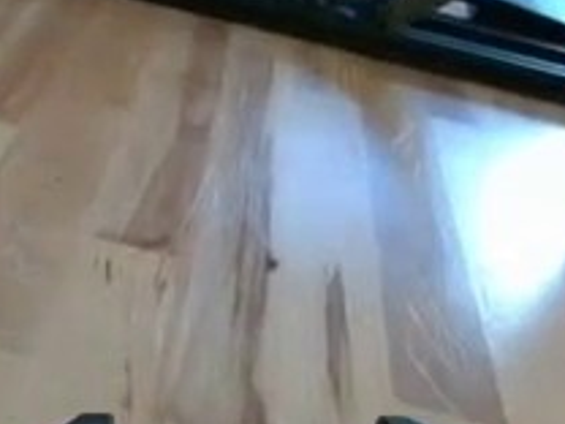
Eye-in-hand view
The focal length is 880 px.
Q1. Tell me how far into the scene the point at <563, 332> sits, measured from the camera. Report lengths in mm. Tell me briefly.
A1. I'd say 409 millimetres.

Q2. Looking at this photo, is the point at <381, 139> or the point at <365, 25> farther from where the picture was taken? Tell me briefly.
A2. It would be the point at <365, 25>.

Q3. How much farther from the viewer is the point at <313, 55> than the point at <305, 207>? Report lengths in mm. Tell me briefly.
A3. About 185 millimetres.

Q4. What's the depth of the point at <229, 259> in this frame? Report lengths in mm. Tell me briefly.
A4. The depth is 381 millimetres.

